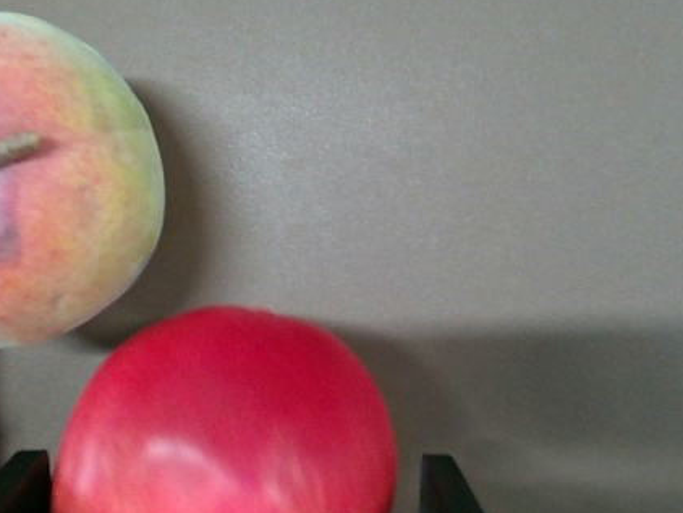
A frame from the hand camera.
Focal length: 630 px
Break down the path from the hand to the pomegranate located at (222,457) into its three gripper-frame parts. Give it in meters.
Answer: 0.001 m to the left / 0.023 m up / 0.042 m back.
